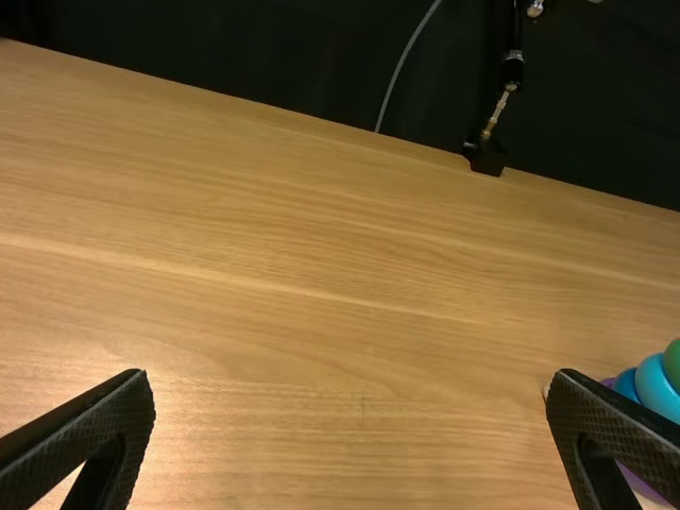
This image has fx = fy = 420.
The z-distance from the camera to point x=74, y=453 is 6.1 cm.
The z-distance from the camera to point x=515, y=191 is 57.4 cm.
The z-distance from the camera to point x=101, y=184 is 34.7 cm.
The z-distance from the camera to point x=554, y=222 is 53.0 cm.
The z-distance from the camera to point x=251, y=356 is 25.9 cm.
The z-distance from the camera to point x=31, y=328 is 23.4 cm.
